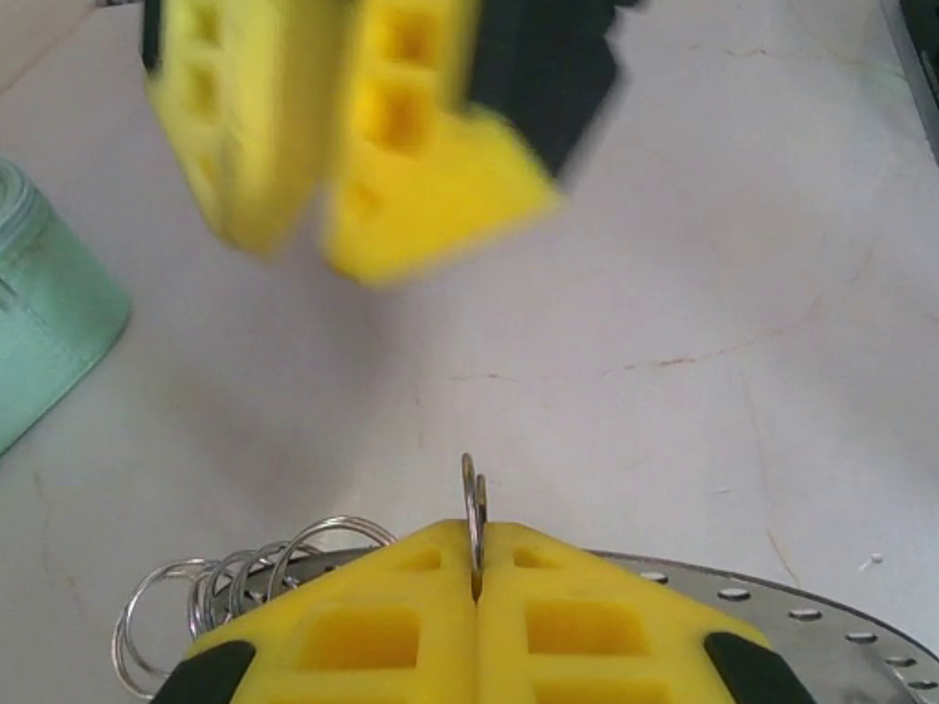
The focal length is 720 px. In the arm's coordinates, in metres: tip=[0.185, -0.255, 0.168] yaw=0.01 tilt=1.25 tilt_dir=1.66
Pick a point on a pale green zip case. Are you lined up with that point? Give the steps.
Pale green zip case: pixel (0, 308)
Going straight down, the gripper lands: below the image
Offset right in the image: about -0.234 m
Offset up in the image: about 0.177 m
Image right, in the arm's axes = (cos(yaw), sin(yaw)) = (cos(0.01), sin(0.01)) = (1.000, 0.010)
Image up, in the arm's axes = (-sin(yaw), cos(yaw)) = (-0.010, 1.000)
Move = offset right * image right + offset up * image up = -0.234 * (1.000, 0.010) + 0.177 * (-0.010, 1.000) = (-0.236, 0.175) m
Goal = tip + move = (0.185, -0.255) + (-0.236, 0.175) = (-0.051, -0.080) m
Distance to move = sqrt((-0.236)^2 + 0.175^2) = 0.294 m
Lined up (within 0.02 m)? 0.294 >= 0.02, so no
